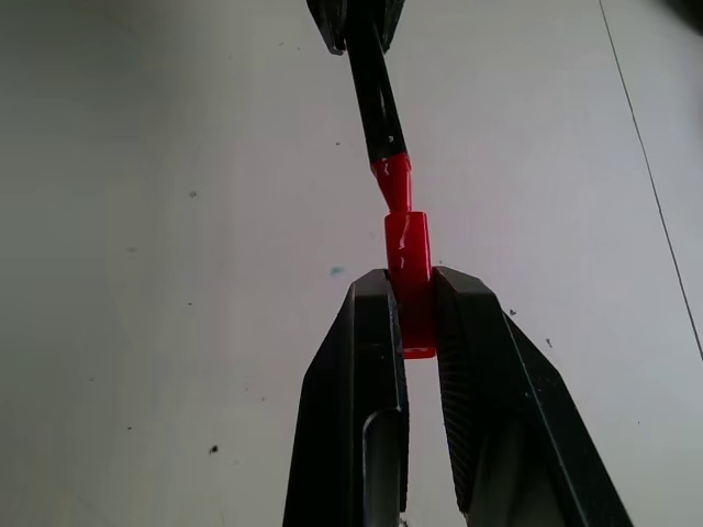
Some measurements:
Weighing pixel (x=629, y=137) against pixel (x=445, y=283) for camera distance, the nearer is pixel (x=445, y=283).
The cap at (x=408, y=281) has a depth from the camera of ninety-six millimetres.
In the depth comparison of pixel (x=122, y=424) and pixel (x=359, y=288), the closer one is pixel (x=359, y=288).
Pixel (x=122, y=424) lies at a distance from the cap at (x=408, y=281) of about ninety-three millimetres.
